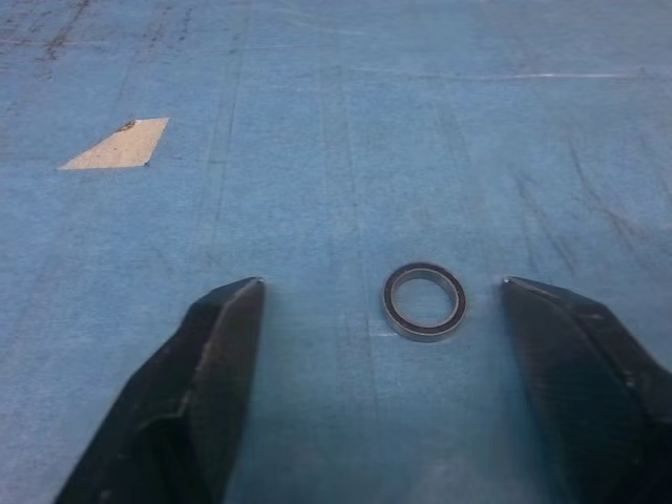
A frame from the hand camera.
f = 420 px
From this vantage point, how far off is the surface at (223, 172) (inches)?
5
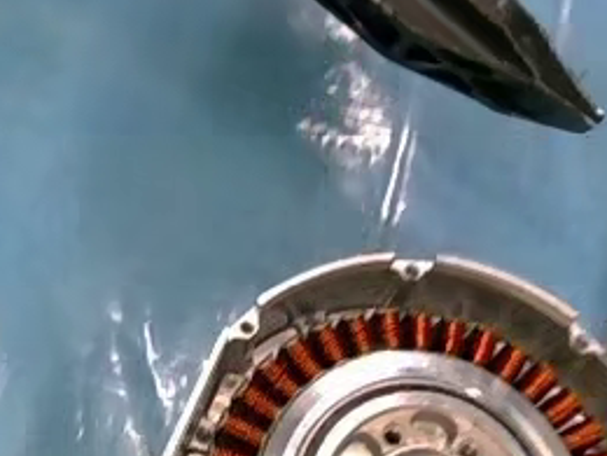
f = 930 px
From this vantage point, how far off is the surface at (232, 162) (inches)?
9
